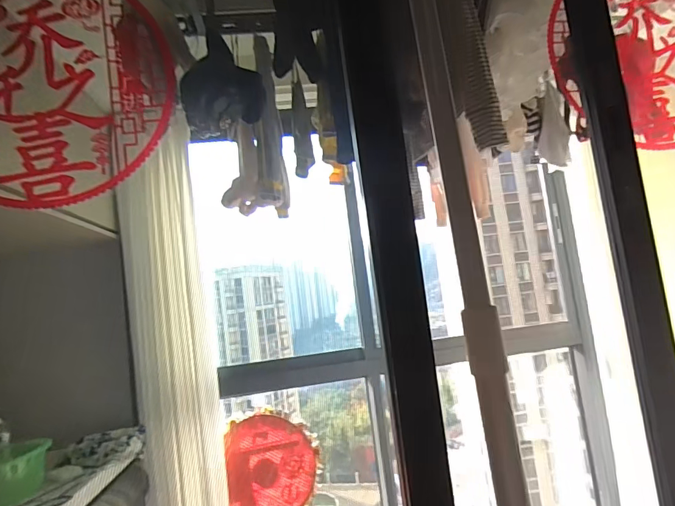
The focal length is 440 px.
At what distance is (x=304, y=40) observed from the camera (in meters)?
1.30

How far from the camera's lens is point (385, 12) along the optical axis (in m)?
1.21

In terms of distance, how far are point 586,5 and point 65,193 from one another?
74.0 centimetres

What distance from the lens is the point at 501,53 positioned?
1155 mm

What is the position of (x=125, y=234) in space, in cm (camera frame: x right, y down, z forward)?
(-93.7, -8.2, 191.9)

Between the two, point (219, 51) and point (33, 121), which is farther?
point (219, 51)

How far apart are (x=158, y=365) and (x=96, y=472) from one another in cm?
44.9

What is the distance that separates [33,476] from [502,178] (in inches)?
65.76

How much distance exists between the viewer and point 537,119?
159.0cm

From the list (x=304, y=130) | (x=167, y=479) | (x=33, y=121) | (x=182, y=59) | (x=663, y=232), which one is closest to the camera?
(x=33, y=121)

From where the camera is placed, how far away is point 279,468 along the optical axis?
6.387 ft

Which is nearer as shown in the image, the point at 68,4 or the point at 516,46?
the point at 68,4

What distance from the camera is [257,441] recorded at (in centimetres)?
197.0

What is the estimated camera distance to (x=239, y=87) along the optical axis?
1095 millimetres

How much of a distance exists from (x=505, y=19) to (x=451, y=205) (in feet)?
2.07

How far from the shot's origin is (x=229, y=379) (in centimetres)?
192.5

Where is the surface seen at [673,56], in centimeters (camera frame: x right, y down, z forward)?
(53.8, -31.5, 69.7)

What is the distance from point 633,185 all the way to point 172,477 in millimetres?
1914

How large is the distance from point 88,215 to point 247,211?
2.407ft

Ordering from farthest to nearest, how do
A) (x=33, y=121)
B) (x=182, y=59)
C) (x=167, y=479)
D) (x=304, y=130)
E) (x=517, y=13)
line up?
(x=167, y=479) > (x=304, y=130) > (x=182, y=59) > (x=517, y=13) > (x=33, y=121)

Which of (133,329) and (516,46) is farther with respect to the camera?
(133,329)

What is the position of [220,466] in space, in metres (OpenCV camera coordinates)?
(-0.505, 0.923, 1.875)

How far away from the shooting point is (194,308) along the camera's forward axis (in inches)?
74.33
